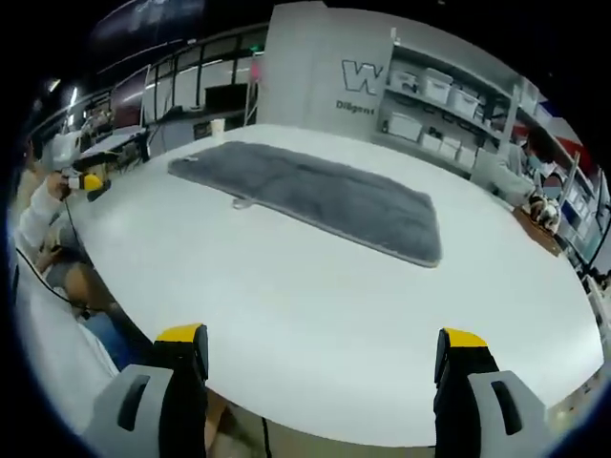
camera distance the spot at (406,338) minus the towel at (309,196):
-0.2 meters
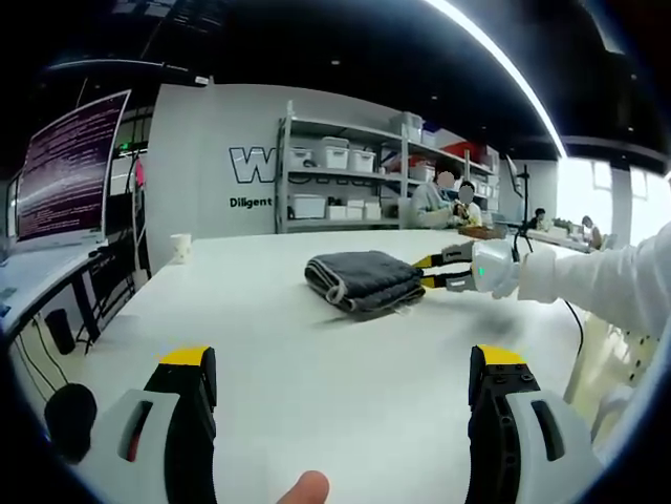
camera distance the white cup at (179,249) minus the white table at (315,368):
0.3 meters
